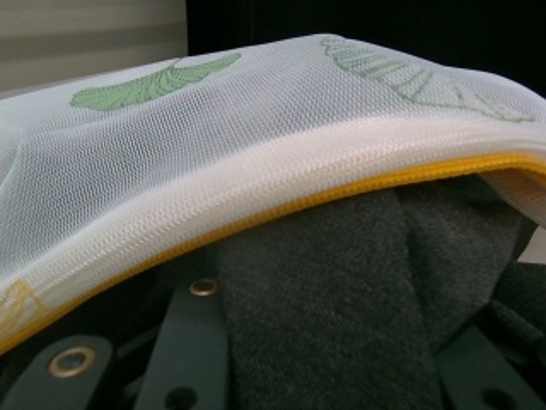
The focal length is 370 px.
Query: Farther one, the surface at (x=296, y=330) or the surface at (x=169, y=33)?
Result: surface at (x=169, y=33)
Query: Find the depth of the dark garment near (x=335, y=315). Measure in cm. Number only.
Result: 6.7
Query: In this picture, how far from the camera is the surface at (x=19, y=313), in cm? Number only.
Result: 7.6
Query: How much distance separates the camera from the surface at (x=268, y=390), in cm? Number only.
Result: 6.2
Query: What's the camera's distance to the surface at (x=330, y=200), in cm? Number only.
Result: 7.7
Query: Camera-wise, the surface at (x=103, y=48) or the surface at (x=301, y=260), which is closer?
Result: surface at (x=301, y=260)
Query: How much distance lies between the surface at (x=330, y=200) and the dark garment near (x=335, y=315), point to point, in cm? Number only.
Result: 2.3
